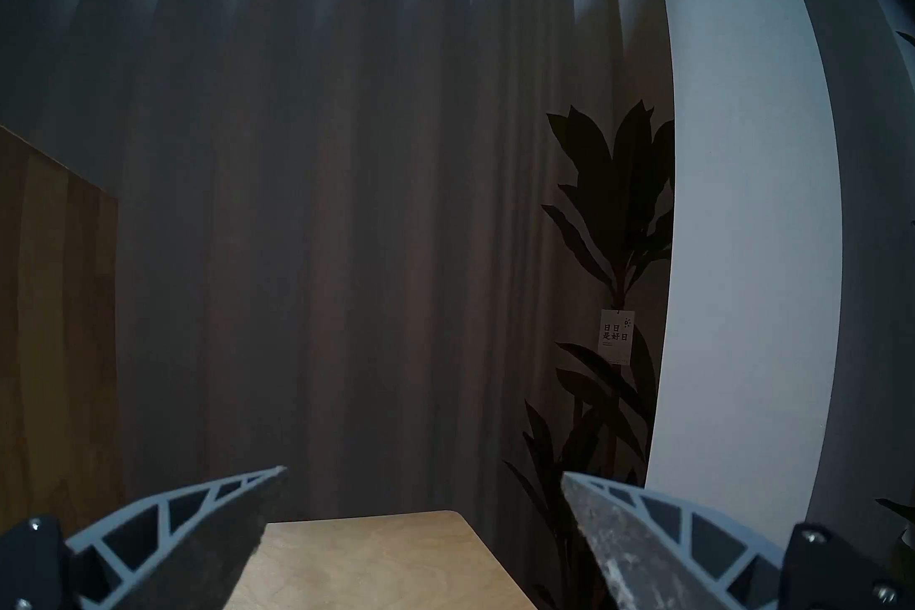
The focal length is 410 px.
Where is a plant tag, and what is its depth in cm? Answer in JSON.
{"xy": [616, 335], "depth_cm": 91.8}
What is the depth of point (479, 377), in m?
1.117
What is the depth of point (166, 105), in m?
0.856
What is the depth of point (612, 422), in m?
0.872
